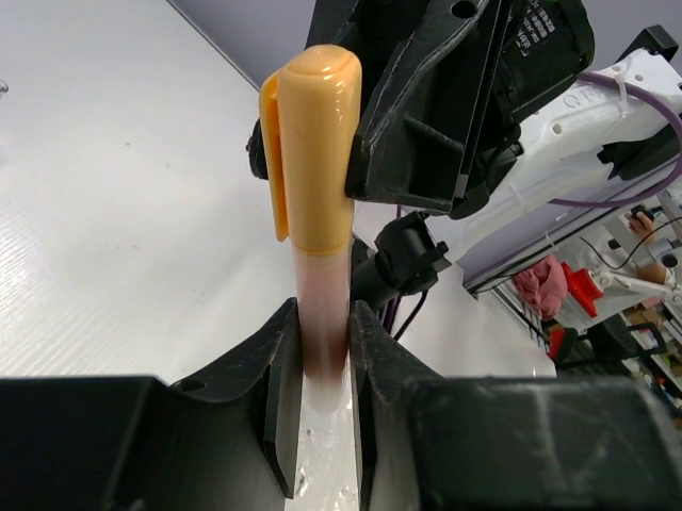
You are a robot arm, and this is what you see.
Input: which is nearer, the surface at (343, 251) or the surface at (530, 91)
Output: the surface at (343, 251)
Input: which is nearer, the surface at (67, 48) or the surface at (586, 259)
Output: the surface at (67, 48)
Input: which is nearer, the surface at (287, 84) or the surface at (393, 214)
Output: the surface at (287, 84)
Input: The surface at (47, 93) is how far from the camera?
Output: around 40.4 cm
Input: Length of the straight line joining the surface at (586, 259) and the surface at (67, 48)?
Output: around 146.7 cm
